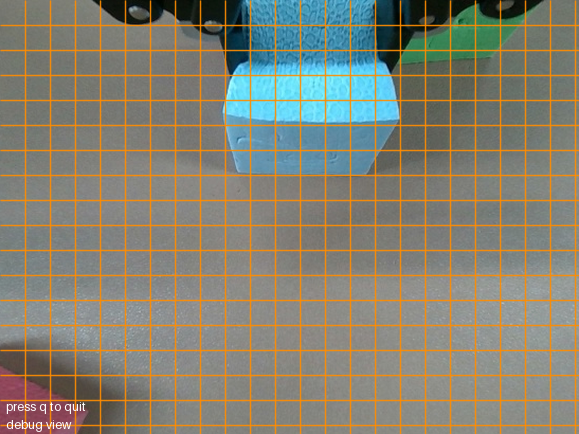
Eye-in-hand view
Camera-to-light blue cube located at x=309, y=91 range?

Looks like 5.3 in.

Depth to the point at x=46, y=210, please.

About 7.3 in from the camera.

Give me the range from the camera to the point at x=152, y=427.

That's 6.7 in.

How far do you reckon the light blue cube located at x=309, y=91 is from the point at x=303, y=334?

The distance is about 4.0 in.

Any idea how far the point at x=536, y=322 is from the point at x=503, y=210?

About 2.1 in, straight-line.

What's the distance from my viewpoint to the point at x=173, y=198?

It's roughly 7.4 in from the lens.

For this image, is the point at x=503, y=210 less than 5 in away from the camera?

No

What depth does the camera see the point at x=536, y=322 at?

Somewhere near 7.3 in.

